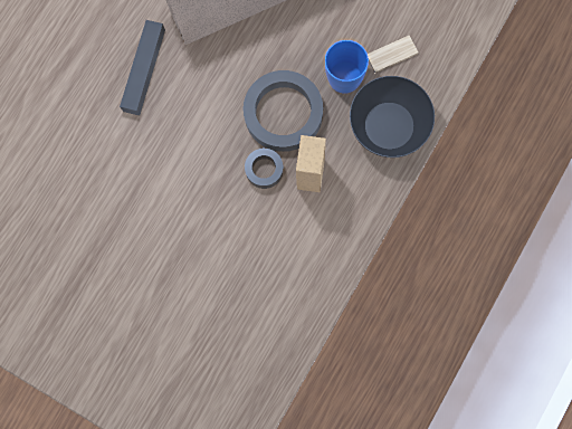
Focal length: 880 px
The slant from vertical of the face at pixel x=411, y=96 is 30°.
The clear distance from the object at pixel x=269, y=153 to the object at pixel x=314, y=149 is 22 millimetres.
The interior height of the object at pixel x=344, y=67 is 62 millimetres.
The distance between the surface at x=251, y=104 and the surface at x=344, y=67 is 142 millimetres.
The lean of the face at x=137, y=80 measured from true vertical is 89°.
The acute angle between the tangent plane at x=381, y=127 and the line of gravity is 90°.
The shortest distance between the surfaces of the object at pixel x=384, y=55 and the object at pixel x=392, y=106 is 34 millimetres.
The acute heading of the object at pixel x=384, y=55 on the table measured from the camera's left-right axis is 25°.
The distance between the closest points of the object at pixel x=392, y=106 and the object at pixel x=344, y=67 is 9 millimetres.
